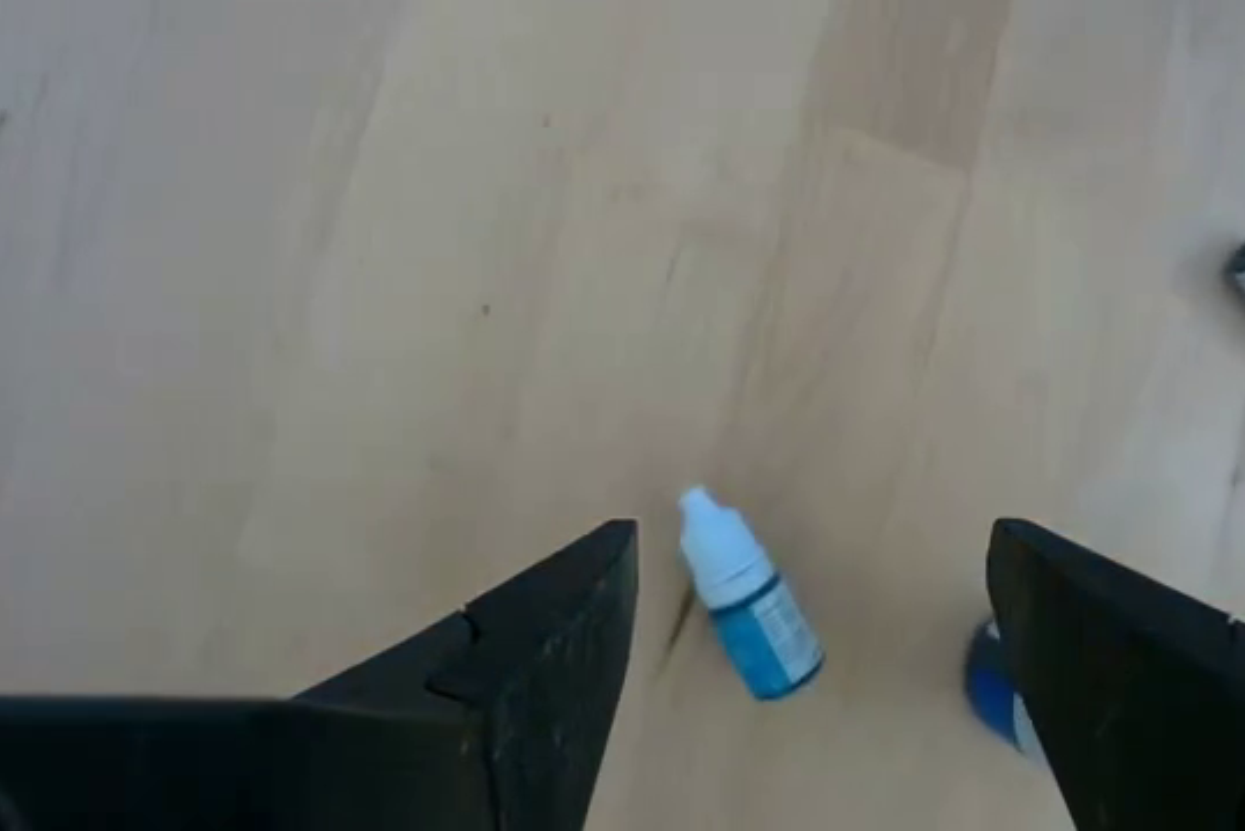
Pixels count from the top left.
max dimension of the small bottle at pixel x=767, y=635: 5 centimeters
